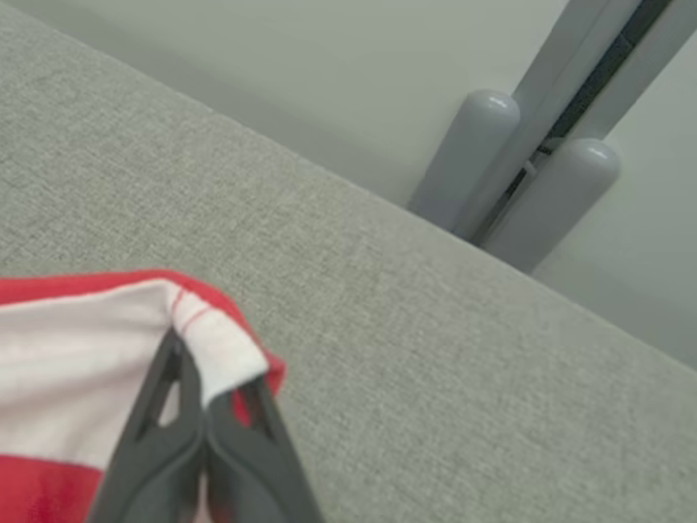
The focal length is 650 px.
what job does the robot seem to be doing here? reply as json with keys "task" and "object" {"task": "handling or folding fabric", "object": "red and white cloth"}
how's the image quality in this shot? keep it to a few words a bit soft and blurry
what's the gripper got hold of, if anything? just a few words the corner of a striped cloth
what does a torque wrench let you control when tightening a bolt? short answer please how much twisting force is applied
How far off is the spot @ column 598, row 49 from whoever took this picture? Around 43.4cm
